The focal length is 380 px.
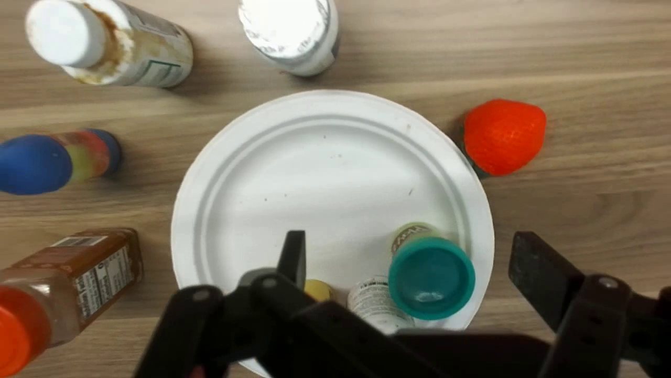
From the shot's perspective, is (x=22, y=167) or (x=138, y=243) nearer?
(x=22, y=167)

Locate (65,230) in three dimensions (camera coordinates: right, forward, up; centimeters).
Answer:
(-20.1, 28.5, -2.9)

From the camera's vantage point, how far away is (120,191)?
27.6cm

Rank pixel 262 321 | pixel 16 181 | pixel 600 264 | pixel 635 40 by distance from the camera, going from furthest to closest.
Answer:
pixel 600 264 → pixel 635 40 → pixel 16 181 → pixel 262 321

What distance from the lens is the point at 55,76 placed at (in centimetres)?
25.8

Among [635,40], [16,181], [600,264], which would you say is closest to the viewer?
[16,181]

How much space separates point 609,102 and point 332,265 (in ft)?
0.710

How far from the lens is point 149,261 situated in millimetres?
289

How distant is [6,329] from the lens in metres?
0.182

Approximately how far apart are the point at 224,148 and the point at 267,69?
5.9 cm

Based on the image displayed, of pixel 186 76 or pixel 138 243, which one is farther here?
pixel 138 243

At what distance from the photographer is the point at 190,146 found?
0.876 feet

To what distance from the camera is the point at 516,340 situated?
0.093 meters

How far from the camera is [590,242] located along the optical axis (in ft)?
0.905

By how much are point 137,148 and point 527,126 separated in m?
0.251

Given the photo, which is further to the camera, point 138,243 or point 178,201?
point 138,243

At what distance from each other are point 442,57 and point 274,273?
0.192 meters

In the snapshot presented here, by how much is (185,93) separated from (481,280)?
237mm

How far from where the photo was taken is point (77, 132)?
23.9cm

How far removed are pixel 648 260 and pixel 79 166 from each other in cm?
38.5

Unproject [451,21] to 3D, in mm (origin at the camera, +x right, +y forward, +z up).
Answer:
(72, 242, 107)

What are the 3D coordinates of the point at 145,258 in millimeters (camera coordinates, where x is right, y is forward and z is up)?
(-144, 289, -50)

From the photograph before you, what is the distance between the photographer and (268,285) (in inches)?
4.43
